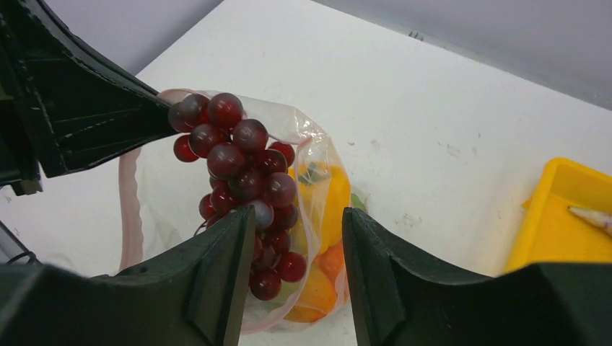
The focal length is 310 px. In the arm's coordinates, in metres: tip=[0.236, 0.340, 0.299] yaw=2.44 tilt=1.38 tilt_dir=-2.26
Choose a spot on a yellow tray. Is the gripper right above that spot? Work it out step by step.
Yellow tray: at (557, 238)
Where the gripper would land: (306, 245)
Offset right in the image ≈ 0.321 m
Offset up in the image ≈ 0.065 m
Image right, in the arm's axes = (cos(yaw), sin(yaw)) = (cos(2.44), sin(2.44)) = (-0.764, 0.645)
Image up, in the arm's axes = (-sin(yaw), cos(yaw)) = (-0.645, -0.764)
Move = offset right · image right + offset up · image up = 0.321 · (-0.764, 0.645) + 0.065 · (-0.645, -0.764) = (-0.287, 0.157) m
New position = tip + move = (0.236, 0.340) + (-0.287, 0.157) = (-0.051, 0.497) m
Distance to move = √((-0.287)² + 0.157²) = 0.327 m
Lined up (within 0.02 m)? 0.327 ≥ 0.02, so no
